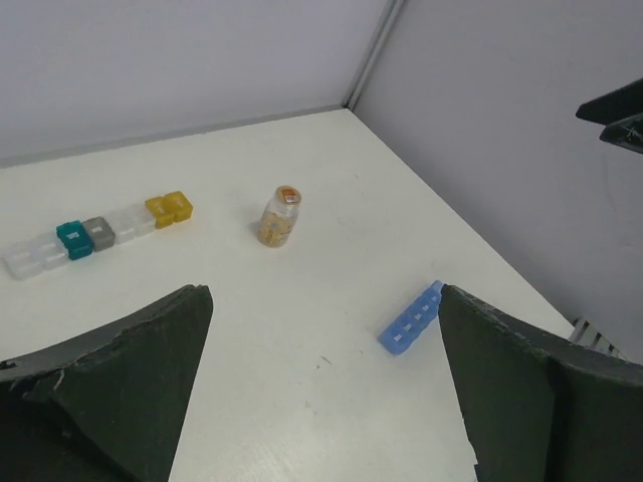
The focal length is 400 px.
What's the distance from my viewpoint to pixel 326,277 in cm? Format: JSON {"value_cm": 61.9}
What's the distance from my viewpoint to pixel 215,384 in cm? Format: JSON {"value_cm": 46.1}
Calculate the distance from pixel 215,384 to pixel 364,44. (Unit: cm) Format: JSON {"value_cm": 78.3}
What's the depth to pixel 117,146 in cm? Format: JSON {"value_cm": 64.8}
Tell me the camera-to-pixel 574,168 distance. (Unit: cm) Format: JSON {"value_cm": 71.6}
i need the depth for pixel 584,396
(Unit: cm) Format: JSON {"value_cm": 6.3}
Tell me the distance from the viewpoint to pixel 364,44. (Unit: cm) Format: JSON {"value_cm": 88.8}
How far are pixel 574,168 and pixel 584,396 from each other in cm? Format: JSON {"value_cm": 79.4}
